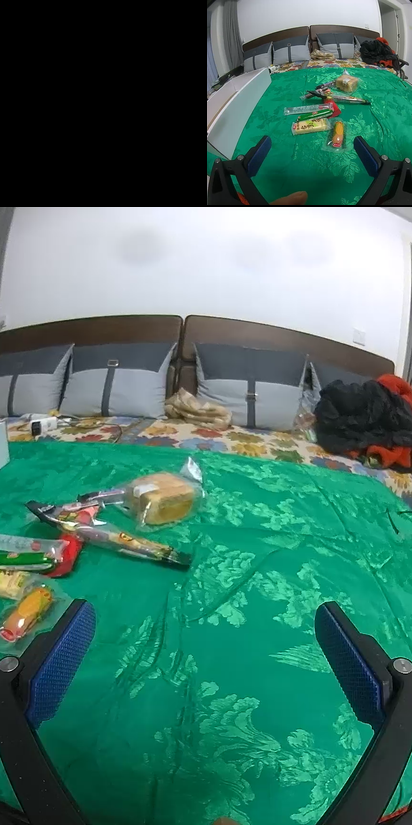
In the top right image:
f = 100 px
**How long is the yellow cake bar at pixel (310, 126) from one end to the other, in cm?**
It's about 9.8 cm long.

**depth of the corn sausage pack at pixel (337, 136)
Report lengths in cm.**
About 20.2 cm from the camera.

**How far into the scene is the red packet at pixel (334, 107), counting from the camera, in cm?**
About 28.1 cm from the camera.

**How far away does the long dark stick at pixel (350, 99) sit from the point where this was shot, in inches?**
Its depth is about 11.6 in.

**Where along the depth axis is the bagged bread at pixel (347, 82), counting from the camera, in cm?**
About 33.3 cm.

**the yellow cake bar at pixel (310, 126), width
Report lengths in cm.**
Best guess: 3.4 cm.

